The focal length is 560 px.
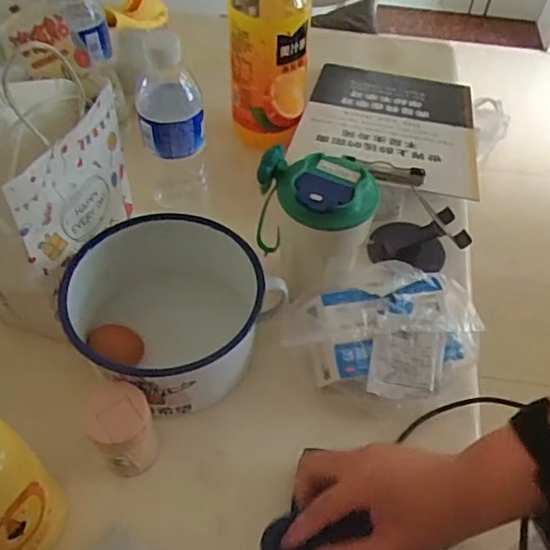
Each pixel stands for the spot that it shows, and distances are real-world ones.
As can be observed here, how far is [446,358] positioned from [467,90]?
471 mm

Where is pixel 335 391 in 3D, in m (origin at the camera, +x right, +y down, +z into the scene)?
(0.056, 0.108, 0.520)

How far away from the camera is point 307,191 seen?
1.561 feet

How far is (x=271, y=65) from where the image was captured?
630 millimetres

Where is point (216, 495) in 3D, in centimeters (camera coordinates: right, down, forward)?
(-5.0, 19.0, 48.4)

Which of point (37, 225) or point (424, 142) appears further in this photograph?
point (424, 142)

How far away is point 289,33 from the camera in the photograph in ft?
2.010

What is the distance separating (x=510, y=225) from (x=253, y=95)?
4.953 feet

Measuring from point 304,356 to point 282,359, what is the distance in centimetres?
2.1

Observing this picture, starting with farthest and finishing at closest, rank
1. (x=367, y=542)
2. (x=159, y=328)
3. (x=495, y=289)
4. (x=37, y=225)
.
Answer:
(x=495, y=289), (x=159, y=328), (x=37, y=225), (x=367, y=542)

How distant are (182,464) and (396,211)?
37.7 centimetres

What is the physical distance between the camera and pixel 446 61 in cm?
98.5

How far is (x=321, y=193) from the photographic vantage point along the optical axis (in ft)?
1.561

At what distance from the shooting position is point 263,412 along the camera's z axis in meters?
0.517

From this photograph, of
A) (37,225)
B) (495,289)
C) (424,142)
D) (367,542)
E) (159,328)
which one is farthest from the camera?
(495,289)

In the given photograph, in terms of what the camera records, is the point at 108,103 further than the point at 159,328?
No

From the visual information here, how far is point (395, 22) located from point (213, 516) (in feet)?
7.398

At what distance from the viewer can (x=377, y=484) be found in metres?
0.369

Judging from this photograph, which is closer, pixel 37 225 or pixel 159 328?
pixel 37 225

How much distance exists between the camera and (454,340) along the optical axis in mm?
524

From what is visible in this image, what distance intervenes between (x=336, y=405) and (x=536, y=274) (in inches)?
70.77

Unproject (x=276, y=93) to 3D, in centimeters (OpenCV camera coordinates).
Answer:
(0.2, -21.6, 66.8)

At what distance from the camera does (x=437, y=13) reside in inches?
87.94
